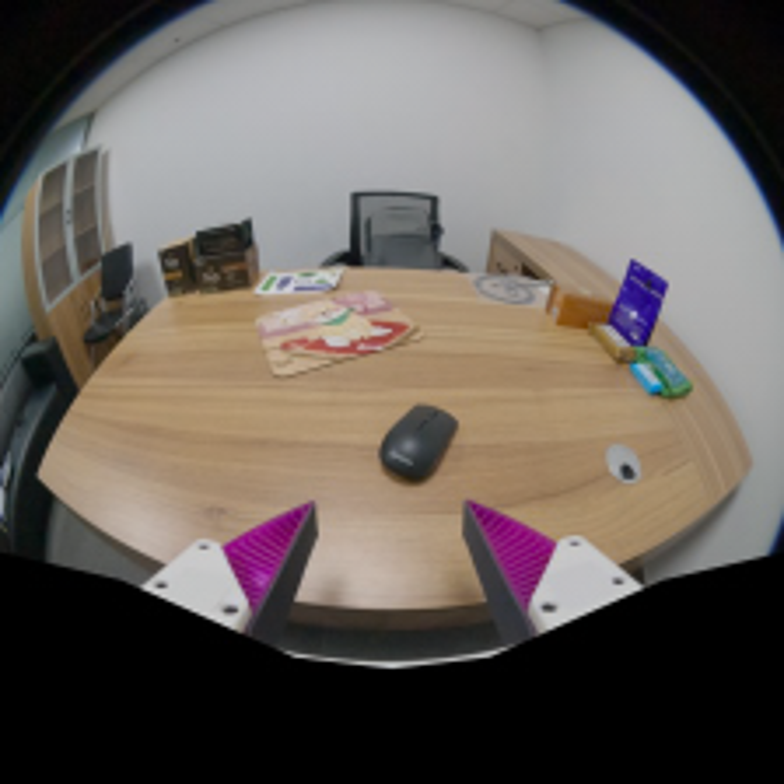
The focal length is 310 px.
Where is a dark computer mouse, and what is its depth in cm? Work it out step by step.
Location: (414, 446)
Opposite edges: (394, 428), (440, 454)
Span in the image = sqrt((440 - 394)^2 + (454 - 428)^2) = 53 px
Actual span ≈ 5.5 cm
Depth = focal length * actual span / span in the image = 310 * 5.5 / 53 = 32.2 cm
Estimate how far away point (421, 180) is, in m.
1.462
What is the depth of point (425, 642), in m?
0.709
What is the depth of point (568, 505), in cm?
28.2
